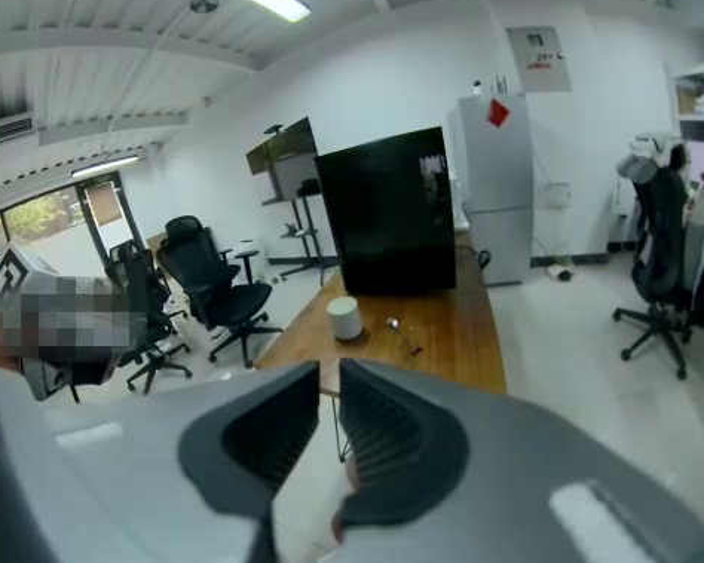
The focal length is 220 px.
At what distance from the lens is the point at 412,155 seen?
515 millimetres

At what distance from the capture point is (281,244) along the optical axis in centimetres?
310.4

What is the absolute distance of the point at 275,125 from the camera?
6.395ft

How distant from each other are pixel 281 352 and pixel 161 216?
5.290m

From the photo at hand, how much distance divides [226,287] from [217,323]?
0.505 m

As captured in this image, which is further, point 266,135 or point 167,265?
point 266,135

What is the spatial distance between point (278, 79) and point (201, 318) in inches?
109.03

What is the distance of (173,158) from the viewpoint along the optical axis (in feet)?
10.431

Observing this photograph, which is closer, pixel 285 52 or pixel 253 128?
pixel 285 52

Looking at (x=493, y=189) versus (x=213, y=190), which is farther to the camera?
(x=213, y=190)

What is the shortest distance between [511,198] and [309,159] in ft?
5.576

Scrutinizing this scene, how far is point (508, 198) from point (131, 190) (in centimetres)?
614.2

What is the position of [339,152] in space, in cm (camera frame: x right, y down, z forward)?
(-3.0, -36.3, 56.6)

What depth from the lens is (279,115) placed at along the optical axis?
2.176 meters

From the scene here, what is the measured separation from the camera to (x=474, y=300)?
63.2 cm

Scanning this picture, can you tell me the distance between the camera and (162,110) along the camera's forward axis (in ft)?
6.977

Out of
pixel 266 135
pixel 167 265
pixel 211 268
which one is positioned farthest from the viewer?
pixel 266 135

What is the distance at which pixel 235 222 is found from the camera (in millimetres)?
3253

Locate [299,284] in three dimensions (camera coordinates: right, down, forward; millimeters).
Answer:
(-629, 41, 2625)

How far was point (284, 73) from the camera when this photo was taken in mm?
1894

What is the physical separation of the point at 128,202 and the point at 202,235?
3922mm

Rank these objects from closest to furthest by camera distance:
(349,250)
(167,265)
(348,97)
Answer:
(349,250)
(167,265)
(348,97)

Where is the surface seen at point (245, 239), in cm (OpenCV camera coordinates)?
(-173.3, -66.3, 334.9)
